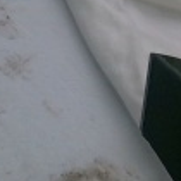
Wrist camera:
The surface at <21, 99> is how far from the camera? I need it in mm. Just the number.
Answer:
170
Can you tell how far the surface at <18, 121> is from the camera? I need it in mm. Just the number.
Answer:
160
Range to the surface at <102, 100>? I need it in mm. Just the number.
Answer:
178
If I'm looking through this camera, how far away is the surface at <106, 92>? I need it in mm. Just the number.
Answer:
183
